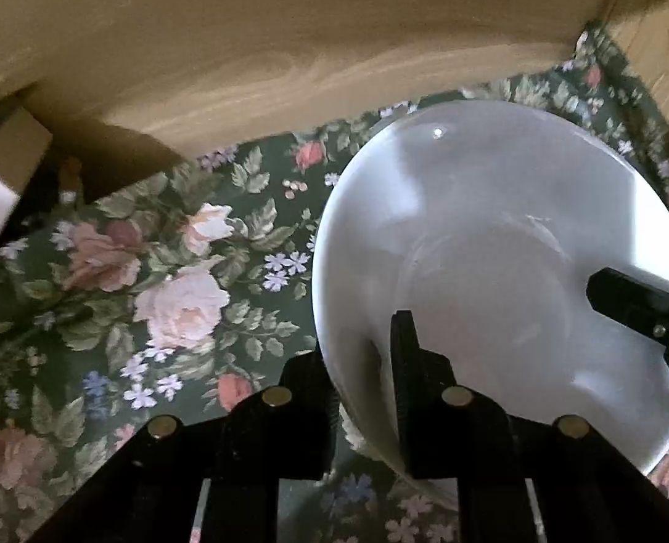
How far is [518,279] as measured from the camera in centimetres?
14.5

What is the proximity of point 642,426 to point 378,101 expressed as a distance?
0.835 feet

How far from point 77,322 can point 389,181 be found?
0.630 ft

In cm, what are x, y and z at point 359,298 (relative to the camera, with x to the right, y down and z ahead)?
(0.8, 0.9, 12.1)

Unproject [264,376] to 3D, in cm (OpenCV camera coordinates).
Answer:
(-3.4, 5.2, 17.9)

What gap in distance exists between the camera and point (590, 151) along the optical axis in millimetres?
122

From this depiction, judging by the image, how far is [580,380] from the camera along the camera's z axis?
127 mm

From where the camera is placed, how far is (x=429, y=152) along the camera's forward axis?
0.423 ft

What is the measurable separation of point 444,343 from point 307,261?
0.308 feet

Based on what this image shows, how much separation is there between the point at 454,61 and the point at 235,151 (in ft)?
0.57

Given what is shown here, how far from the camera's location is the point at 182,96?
200mm

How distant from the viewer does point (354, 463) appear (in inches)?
6.29

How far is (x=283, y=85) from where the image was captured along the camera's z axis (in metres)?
0.22

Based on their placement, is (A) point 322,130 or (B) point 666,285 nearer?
(B) point 666,285

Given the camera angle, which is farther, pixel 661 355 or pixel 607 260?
pixel 607 260

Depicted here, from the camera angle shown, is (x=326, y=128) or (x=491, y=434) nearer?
(x=491, y=434)

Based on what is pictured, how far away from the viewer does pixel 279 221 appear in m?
0.22

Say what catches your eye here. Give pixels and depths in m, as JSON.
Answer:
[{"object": "white plate", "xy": [492, 274], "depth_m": 0.146}, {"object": "floral cloth", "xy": [110, 299], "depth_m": 0.193}]
